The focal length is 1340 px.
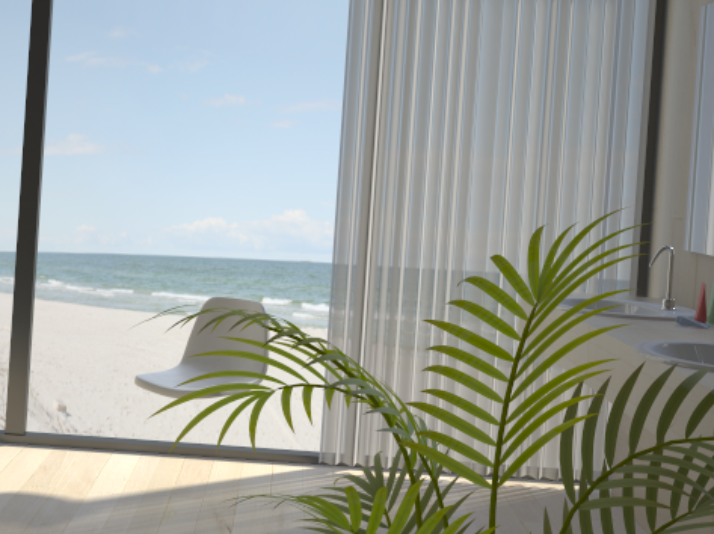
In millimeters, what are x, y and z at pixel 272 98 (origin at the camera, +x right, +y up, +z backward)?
(-987, 1967, -15501)

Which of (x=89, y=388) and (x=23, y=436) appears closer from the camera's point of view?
(x=23, y=436)

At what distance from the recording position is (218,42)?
1542cm

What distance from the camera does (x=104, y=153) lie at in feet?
50.4

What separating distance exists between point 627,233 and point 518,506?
1.16 m

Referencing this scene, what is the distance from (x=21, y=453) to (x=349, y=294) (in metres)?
1.42

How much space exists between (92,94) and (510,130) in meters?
10.8

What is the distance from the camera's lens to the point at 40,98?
526 cm

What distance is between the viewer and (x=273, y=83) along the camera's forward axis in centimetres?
1549

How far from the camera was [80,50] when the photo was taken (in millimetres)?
15193

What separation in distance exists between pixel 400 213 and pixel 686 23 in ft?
4.23

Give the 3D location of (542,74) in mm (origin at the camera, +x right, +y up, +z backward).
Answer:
(721, 751, -5229)

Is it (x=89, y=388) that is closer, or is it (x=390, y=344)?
(x=390, y=344)

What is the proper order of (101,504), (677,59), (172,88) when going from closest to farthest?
(101,504)
(677,59)
(172,88)

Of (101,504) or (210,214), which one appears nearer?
(101,504)

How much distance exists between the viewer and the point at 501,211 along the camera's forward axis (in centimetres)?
525

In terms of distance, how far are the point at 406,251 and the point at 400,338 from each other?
35 cm

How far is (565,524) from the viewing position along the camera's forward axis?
1.65m

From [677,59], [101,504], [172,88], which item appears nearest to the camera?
[101,504]

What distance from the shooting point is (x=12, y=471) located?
4.90m

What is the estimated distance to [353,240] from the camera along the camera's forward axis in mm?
5284

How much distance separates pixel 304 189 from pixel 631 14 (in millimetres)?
10486

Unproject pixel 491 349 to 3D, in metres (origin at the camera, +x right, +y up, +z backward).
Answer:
(0.15, -0.09, -1.50)
